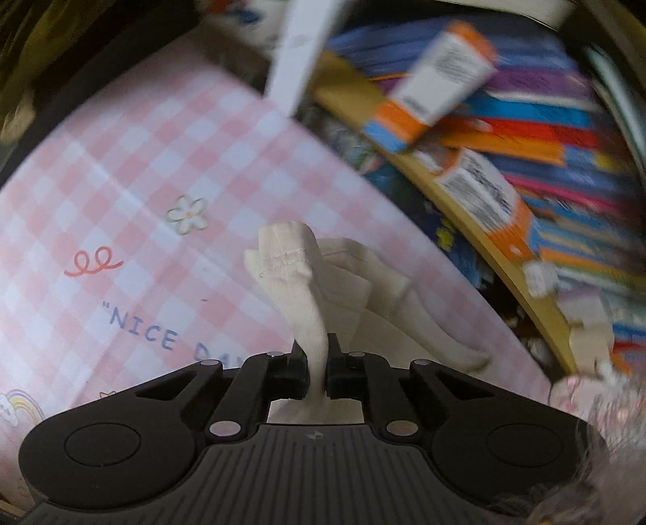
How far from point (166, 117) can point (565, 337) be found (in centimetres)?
60.4

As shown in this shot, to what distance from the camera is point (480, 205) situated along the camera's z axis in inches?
10.98

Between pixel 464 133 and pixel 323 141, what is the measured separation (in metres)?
0.160

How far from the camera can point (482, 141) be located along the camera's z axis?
25.7cm

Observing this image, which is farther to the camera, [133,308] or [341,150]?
[341,150]

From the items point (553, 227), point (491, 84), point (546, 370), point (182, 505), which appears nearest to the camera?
point (182, 505)

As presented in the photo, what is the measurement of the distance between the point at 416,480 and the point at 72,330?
0.909ft

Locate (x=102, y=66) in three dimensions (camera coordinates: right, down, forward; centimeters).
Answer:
(-23.5, -22.7, 21.8)

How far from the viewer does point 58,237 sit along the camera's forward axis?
207 mm

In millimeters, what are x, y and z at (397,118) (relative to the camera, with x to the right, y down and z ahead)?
(78, -137, 243)

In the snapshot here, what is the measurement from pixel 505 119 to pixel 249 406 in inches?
12.73

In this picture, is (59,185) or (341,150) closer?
(59,185)

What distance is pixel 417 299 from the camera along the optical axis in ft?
0.922

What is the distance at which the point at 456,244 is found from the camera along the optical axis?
1.336 feet

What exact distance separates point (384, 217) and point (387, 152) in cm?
6.9

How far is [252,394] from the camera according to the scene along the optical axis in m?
0.069

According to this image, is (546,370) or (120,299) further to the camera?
(546,370)

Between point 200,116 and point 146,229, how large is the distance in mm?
132

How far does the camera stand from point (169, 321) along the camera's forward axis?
0.228 meters

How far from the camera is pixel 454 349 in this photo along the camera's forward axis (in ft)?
0.920

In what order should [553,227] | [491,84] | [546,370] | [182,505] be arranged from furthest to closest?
[546,370] → [553,227] → [491,84] → [182,505]

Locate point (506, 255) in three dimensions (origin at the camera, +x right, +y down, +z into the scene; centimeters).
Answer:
(23.1, -1.6, 30.7)

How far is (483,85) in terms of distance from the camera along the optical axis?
0.720 ft
